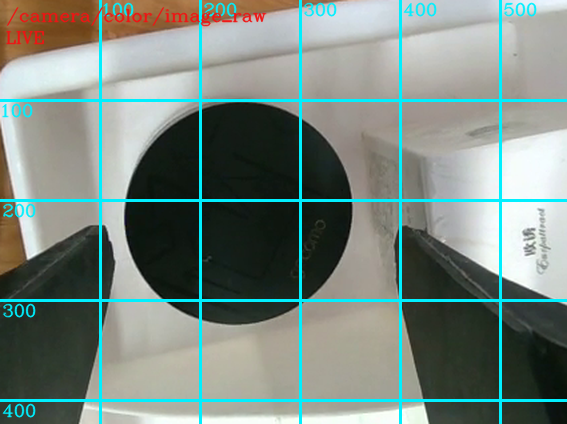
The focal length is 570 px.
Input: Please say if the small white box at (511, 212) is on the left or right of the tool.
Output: Right, I think.
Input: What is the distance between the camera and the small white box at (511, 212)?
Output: Maybe 0.148 m.
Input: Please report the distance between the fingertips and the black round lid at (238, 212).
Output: 0.010 m from the fingertips.
